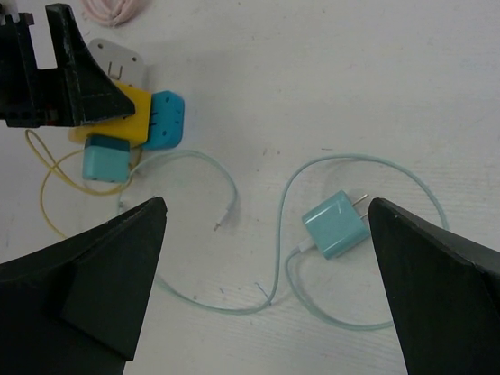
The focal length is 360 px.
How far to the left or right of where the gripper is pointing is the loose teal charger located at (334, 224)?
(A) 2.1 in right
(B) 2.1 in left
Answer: (A)
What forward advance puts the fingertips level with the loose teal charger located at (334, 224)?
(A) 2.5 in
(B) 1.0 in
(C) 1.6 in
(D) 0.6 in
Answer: (A)
